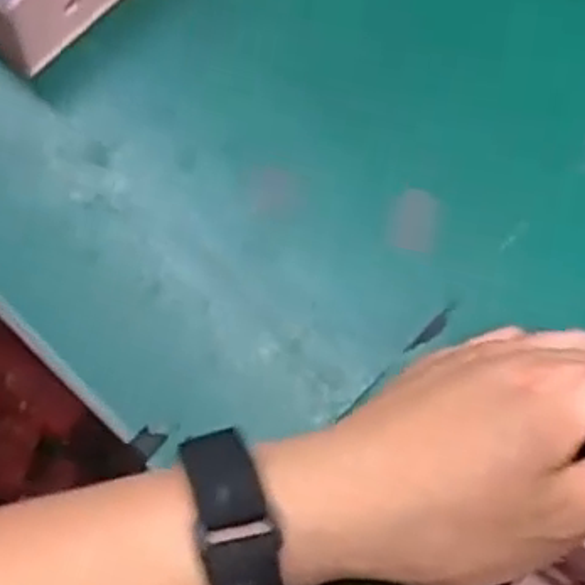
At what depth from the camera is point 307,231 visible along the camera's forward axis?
0.388m

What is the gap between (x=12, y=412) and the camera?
39.88 inches

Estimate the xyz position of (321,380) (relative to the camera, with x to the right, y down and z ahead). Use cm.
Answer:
(1.1, 3.4, 36.9)

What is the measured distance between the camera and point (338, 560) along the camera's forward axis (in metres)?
0.287

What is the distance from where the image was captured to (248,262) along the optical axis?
1.252 feet

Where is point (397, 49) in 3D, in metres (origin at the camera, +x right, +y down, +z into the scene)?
(0.048, -0.112, 0.434)

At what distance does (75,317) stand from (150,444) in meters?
0.057

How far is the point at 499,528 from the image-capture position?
289 millimetres

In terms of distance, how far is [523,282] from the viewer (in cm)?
39.3

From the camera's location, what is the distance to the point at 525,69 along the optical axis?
1.424ft

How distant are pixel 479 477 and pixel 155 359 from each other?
137mm

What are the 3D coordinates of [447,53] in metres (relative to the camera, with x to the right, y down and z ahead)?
(0.072, -0.111, 0.437)

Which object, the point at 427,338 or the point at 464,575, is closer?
the point at 464,575

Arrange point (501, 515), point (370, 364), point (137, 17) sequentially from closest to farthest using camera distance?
point (501, 515)
point (370, 364)
point (137, 17)

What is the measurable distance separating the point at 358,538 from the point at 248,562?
3.3 centimetres

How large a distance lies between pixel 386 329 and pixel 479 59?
0.144 m

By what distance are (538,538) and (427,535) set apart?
0.110 feet

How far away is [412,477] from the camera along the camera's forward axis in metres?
0.293

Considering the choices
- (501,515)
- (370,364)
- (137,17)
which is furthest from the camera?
(137,17)

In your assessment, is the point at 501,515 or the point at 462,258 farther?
the point at 462,258

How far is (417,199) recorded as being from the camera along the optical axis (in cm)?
40.4

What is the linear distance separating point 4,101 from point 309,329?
0.530 ft

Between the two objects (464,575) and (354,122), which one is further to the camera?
(354,122)
